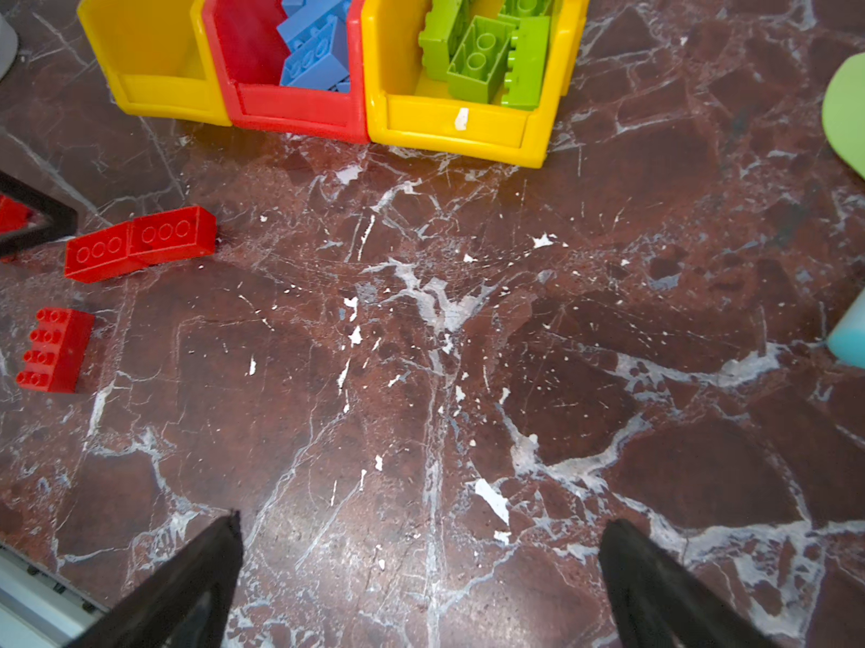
> Does the green lego at 445,28 lie to the left of the gripper?
no
> is the studs-up red brick at 164,237 on the right or left of the robot hand in this shot?
left
> Assuming the studs-up red brick at 164,237 stays put, should the green lego at 445,28 be carried down or up in the picture to reach it?
down
> Would the fingertips end up short of the green lego at 445,28 if the gripper moved forward exactly 30 centimetres?
no
